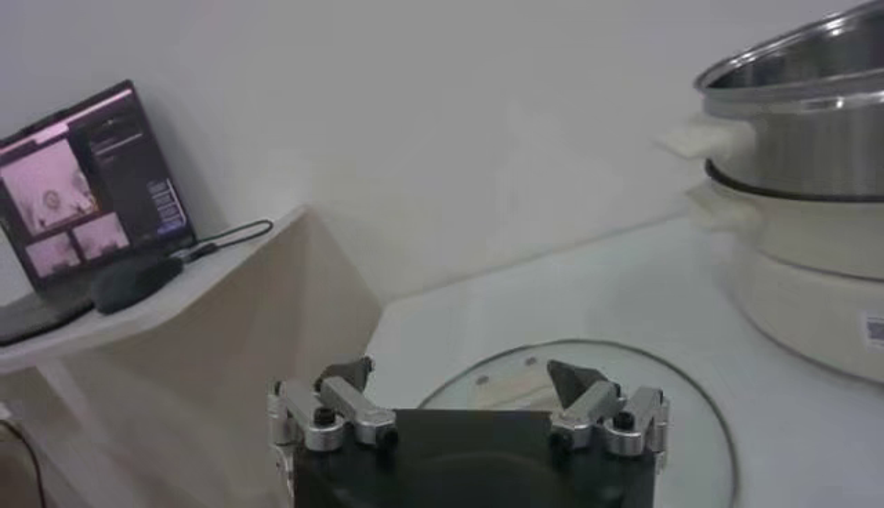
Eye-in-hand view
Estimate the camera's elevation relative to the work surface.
It's 11.7 inches up.
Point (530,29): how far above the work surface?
It's 12.3 inches up.
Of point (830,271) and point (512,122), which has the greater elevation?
It's point (512,122).
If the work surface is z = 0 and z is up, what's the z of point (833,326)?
Its height is 2.1 inches.
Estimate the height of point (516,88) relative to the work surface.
It's 9.8 inches up.
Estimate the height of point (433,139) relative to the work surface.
It's 8.7 inches up.
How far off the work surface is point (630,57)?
It's 9.2 inches up.
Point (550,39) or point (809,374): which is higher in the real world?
It's point (550,39).
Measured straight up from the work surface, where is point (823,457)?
It's 0.0 inches up.
